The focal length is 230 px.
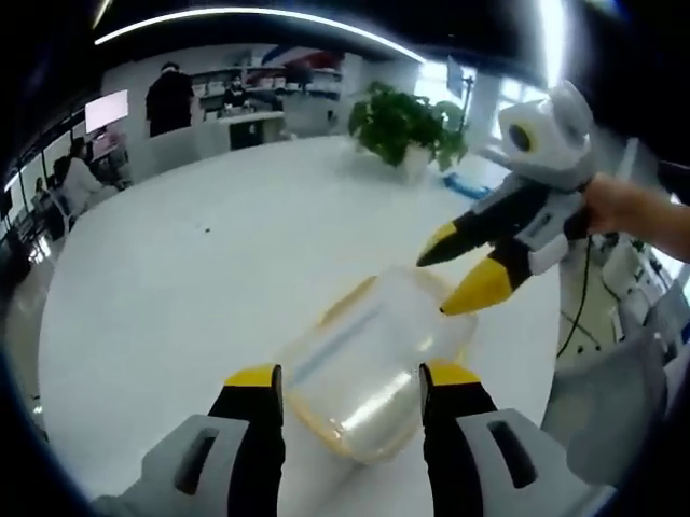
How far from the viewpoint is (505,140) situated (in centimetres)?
13.7

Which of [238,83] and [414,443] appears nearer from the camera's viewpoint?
[414,443]

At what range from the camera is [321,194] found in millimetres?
507

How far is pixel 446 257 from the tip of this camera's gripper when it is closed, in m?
0.123

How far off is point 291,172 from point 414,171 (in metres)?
0.355

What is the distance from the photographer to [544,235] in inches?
4.24

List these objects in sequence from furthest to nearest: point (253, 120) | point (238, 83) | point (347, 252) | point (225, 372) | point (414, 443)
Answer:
1. point (238, 83)
2. point (253, 120)
3. point (347, 252)
4. point (225, 372)
5. point (414, 443)

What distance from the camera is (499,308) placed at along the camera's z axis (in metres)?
0.290

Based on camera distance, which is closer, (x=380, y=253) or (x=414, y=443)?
(x=414, y=443)

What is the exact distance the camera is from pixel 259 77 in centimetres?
304.5

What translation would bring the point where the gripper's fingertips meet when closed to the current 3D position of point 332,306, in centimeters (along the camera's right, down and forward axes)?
(-2.0, 0.3, 14.4)

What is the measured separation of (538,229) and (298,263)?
0.290m

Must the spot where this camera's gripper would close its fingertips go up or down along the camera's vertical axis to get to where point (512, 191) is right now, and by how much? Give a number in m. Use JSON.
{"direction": "up", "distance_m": 0.112}

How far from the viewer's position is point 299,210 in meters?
0.440

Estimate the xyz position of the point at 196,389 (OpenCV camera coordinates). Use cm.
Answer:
(-15.5, 12.9, 16.3)

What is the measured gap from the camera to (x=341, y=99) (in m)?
4.335

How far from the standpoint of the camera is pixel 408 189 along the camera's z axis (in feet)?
1.973

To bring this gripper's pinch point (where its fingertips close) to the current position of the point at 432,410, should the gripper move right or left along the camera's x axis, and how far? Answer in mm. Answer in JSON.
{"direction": "right", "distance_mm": 33}

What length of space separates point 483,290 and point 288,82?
16.409ft

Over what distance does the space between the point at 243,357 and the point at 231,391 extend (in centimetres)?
15.1

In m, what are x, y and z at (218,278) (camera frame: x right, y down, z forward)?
(-0.185, 0.024, 0.280)

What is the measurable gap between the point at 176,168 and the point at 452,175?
104.6 cm

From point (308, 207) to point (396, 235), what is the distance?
0.185 m

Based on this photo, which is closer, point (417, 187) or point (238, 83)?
point (417, 187)

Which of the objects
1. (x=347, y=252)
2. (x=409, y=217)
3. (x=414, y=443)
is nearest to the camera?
(x=414, y=443)

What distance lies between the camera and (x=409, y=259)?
359mm

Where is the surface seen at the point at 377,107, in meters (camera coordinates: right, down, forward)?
(0.072, -0.417, 0.517)
